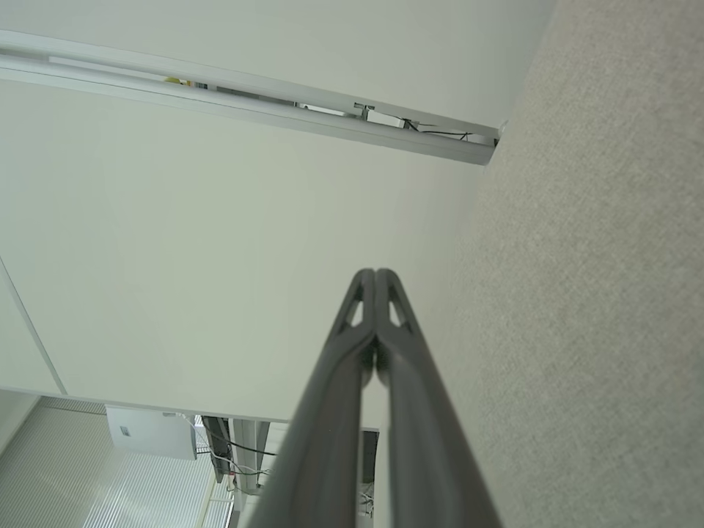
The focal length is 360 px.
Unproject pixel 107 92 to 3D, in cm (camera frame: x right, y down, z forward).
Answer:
(-43.2, -30.3, 65.2)

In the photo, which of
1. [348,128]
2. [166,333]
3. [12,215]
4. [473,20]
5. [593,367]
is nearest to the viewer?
[593,367]

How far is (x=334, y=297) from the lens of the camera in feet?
2.909

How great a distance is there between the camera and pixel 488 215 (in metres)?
0.324

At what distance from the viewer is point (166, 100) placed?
650 mm

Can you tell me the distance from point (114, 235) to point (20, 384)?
2.689 feet

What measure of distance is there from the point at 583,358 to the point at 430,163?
21.49 inches

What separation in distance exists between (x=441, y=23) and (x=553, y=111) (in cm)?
39.2

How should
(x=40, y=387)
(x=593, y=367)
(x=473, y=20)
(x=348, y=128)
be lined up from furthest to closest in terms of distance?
1. (x=40, y=387)
2. (x=348, y=128)
3. (x=473, y=20)
4. (x=593, y=367)

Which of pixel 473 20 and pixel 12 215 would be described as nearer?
pixel 473 20

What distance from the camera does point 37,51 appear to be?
63.0cm

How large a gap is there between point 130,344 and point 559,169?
46.43 inches

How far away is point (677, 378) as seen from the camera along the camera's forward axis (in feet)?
0.409

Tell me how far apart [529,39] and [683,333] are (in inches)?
22.63

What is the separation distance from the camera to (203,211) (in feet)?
2.567

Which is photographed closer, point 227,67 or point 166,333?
point 227,67

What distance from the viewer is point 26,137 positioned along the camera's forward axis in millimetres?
723

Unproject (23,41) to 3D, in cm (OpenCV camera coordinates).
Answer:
(-55.9, -37.8, 61.5)

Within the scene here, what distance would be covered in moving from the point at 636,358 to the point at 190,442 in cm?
202.2

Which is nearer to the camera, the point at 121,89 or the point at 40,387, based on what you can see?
the point at 121,89

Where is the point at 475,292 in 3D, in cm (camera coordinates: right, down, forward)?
(11.2, 2.6, 32.1)

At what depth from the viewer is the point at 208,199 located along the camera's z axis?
30.16 inches

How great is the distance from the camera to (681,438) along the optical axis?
12.0 centimetres
